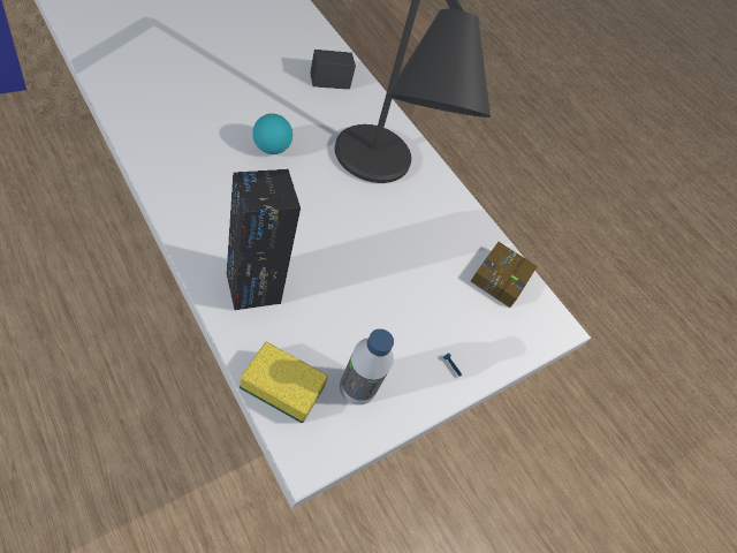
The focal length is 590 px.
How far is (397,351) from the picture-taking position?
84.4cm

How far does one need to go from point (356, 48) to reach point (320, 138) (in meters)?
1.536

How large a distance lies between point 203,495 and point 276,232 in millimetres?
906

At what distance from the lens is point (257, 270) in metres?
0.758

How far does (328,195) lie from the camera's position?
0.988 m

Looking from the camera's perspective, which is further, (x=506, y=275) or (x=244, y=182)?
(x=506, y=275)

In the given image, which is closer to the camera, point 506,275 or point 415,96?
point 415,96

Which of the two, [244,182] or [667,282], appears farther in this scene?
[667,282]

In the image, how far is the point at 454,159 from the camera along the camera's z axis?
2.255 metres

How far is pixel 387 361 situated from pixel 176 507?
884mm

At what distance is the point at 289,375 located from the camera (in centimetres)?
74.9

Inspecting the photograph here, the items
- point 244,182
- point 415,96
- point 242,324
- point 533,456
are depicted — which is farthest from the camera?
point 533,456

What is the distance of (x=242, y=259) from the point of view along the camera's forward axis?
73.0 cm

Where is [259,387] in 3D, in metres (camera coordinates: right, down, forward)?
(-0.134, 0.137, 0.732)

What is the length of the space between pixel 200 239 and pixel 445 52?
0.473 meters

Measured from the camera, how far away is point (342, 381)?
774 mm

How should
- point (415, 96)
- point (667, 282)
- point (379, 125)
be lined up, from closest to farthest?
1. point (415, 96)
2. point (379, 125)
3. point (667, 282)

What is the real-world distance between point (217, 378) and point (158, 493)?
30.9 cm

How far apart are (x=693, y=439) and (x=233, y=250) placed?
160.8cm

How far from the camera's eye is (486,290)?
3.090 ft

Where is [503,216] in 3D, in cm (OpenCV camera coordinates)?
(48.7, -21.8, 213.8)

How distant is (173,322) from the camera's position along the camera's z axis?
63.02 inches

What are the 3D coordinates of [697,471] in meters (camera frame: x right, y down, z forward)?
(0.945, 0.561, 1.706)
